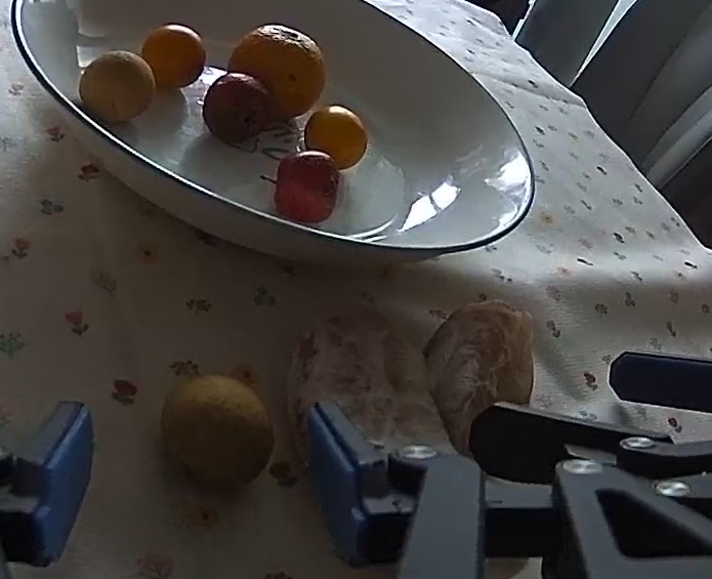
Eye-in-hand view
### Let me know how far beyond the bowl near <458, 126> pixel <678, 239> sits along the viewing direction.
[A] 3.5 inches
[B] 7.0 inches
A

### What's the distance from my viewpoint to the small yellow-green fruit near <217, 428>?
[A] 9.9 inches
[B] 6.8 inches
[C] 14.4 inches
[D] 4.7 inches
B

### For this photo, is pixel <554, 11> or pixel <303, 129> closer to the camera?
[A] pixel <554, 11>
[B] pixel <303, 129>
B

